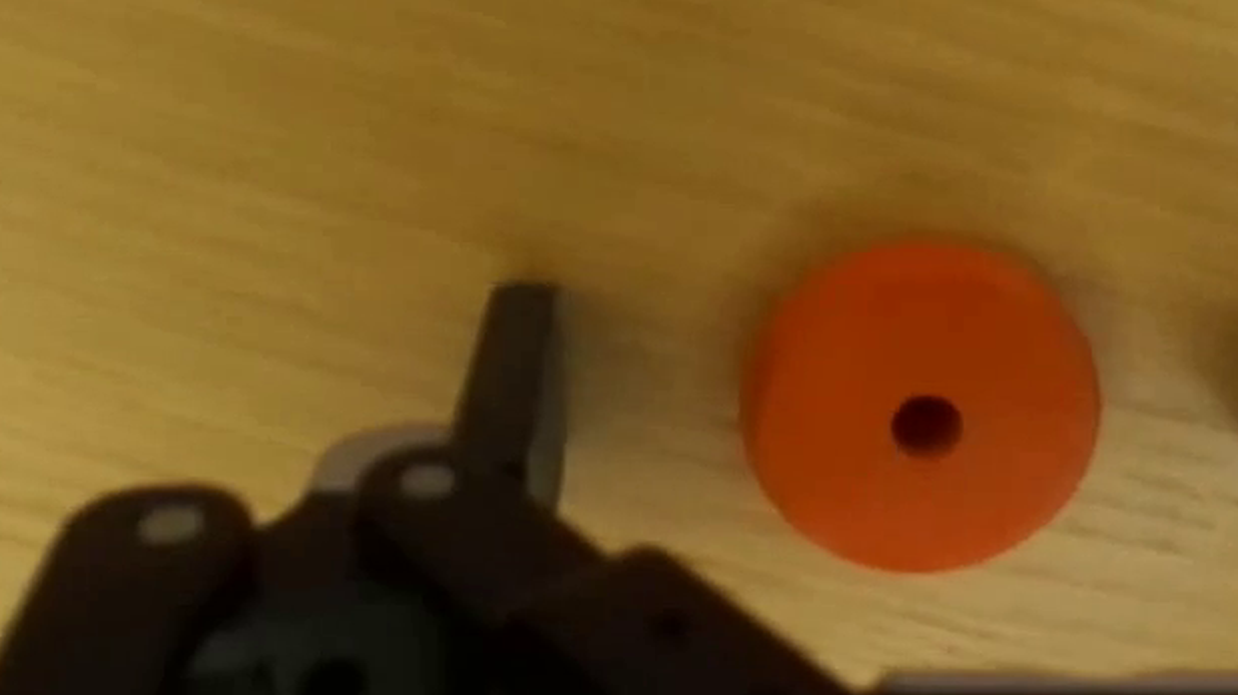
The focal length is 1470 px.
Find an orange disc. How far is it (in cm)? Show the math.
Pixel: (924, 367)
Endpoints: (746, 440), (1094, 370)
Span in pixels = √((1094 - 746)² + (440 - 370)²) = 355 px
Real span ≈ 3.7 cm
Depth = focal length · real span / span in pixels = 1470 · 3.7 / 355 = 15.3 cm
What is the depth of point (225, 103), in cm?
15.3
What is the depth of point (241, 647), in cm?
10.4
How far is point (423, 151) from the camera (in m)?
0.154
